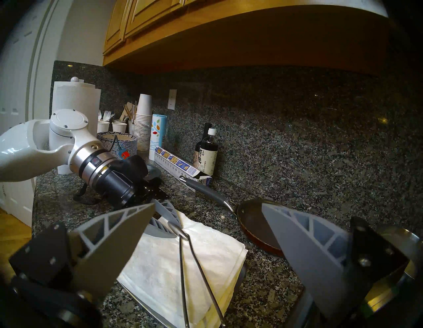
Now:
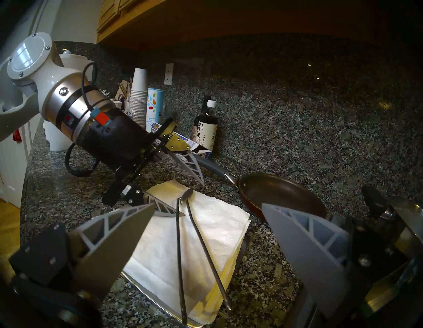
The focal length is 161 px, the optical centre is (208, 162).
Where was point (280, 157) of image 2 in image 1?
[277, 183]
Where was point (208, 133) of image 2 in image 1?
[208, 159]
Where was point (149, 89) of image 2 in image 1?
[154, 115]
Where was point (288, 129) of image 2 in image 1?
[284, 157]
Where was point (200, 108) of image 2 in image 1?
[201, 133]
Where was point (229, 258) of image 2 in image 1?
[224, 287]
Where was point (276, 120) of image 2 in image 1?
[273, 148]
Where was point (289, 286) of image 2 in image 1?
[280, 309]
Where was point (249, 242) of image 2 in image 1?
[247, 269]
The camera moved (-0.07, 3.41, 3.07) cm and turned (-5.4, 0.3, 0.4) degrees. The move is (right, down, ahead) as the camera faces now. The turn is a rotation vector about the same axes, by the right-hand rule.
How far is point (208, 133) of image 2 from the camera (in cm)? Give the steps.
In image 1: (208, 159)
Lens distortion: small
With the camera's turn undone = (208, 159) rotated by (5.4, -0.3, -0.4) degrees = (207, 144)
Parallax in y = 144 - 133 = 11 px
Pixels from centre = 144 - 162 = -18 px
Depth = (focal length × move down - pixels from centre × move ahead) / parallax = (161 × 3.41 - (-18) × 3.07) / 11 = (549.01 - (-55.26)) / 11 = 604.27 / 11 = 54.9 cm
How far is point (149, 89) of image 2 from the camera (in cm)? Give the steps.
In image 1: (154, 115)
Lens distortion: small
With the camera's turn undone = (154, 115) rotated by (5.4, -0.3, -0.4) degrees = (151, 98)
Parallax in y = 98 - 89 = 9 px, too small to triangulate
Depth ≈ 65.0 cm
